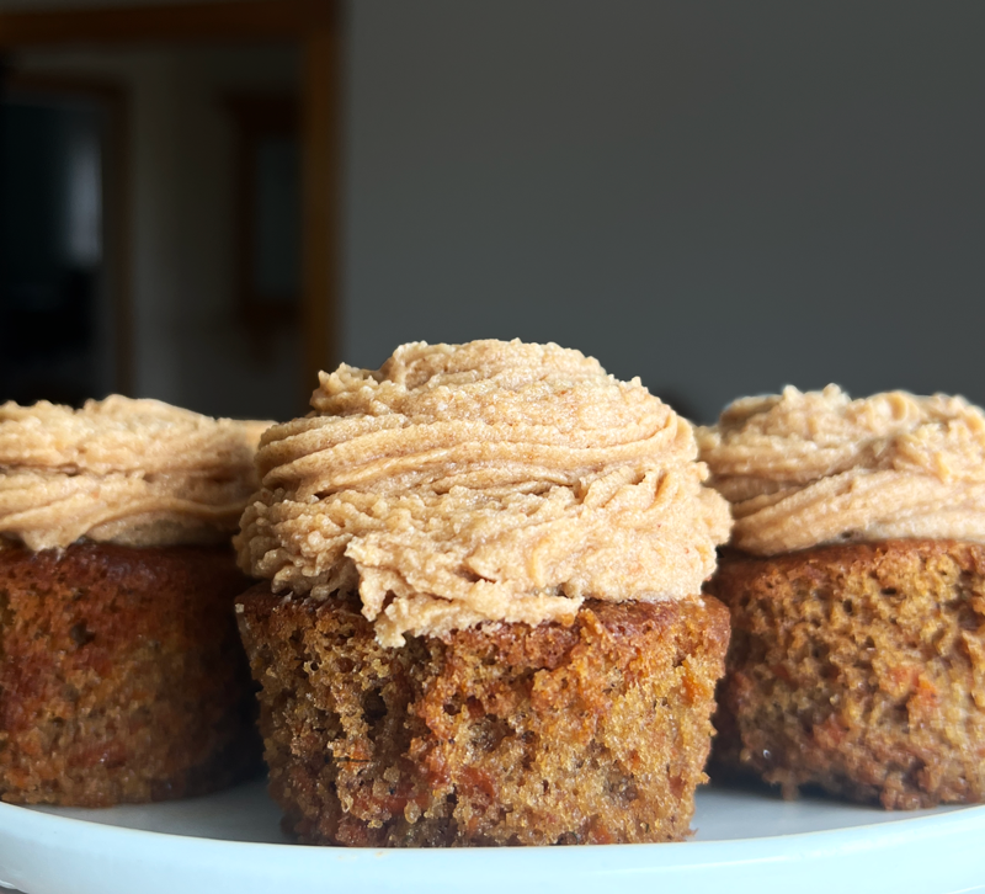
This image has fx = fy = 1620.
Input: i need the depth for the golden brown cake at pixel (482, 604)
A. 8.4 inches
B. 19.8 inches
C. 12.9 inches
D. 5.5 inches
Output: A. 8.4 inches
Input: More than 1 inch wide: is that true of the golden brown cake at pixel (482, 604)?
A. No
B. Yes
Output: B. Yes
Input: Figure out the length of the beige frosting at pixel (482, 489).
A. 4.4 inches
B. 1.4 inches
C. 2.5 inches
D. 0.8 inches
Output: C. 2.5 inches
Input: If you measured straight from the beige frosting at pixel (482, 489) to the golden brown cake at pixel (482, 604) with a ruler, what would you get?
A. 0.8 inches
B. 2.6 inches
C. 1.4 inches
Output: A. 0.8 inches
